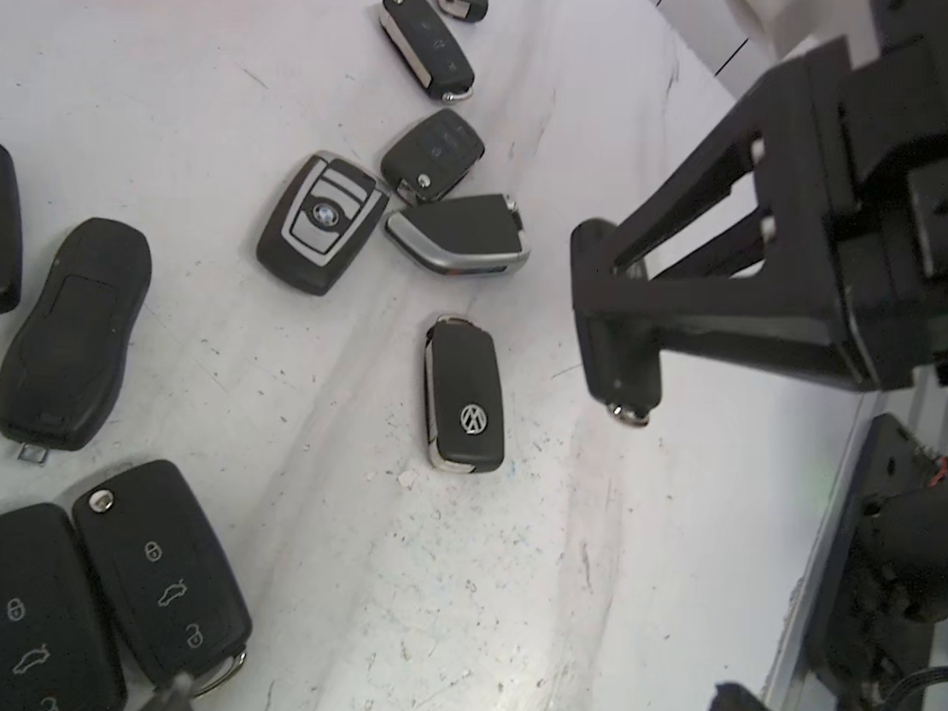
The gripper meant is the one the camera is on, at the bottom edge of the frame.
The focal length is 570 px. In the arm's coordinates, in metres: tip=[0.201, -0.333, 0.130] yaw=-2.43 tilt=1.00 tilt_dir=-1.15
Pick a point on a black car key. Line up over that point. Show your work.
Black car key: pixel (28, 632)
Going straight down, the gripper lands at: (297, 703)
Gap right in the image: about -0.078 m
Gap up in the image: about 0.017 m
Image right, in the arm's axes = (cos(yaw), sin(yaw)) = (cos(-2.43), sin(-2.43)) = (-0.757, -0.653)
Image up, in the arm's axes = (-sin(yaw), cos(yaw)) = (0.653, -0.757)
Move = gap right * image right + gap up * image up = -0.078 * (-0.757, -0.653) + 0.017 * (0.653, -0.757) = (0.070, 0.038) m
Goal = tip + move = (0.201, -0.333) + (0.070, 0.038) = (0.271, -0.295) m
Distance to move = sqrt(0.070^2 + 0.038^2) = 0.080 m
Lined up before the move (within 0.02 m)? 0.080 >= 0.02, so no
